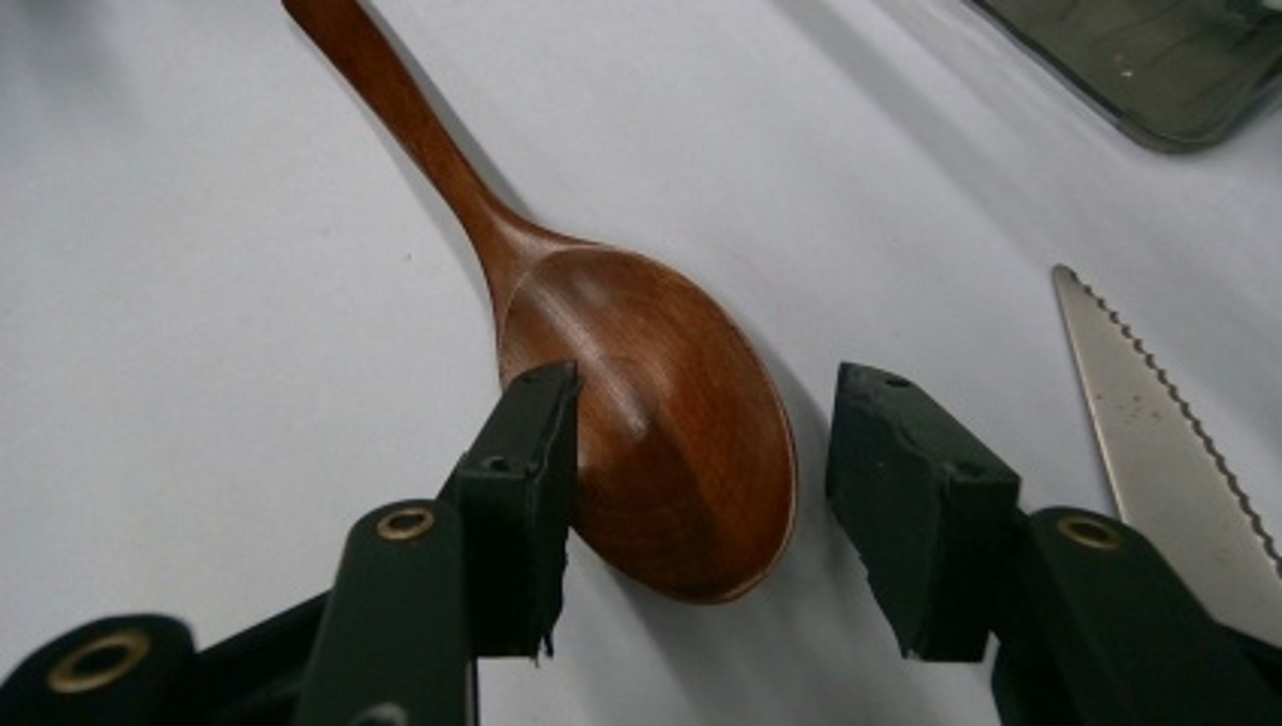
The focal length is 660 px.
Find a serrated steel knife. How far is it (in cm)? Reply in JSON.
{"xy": [1156, 440], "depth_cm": 10.1}
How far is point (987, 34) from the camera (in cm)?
13.4
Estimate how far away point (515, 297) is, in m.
0.107
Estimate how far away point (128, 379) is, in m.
0.137
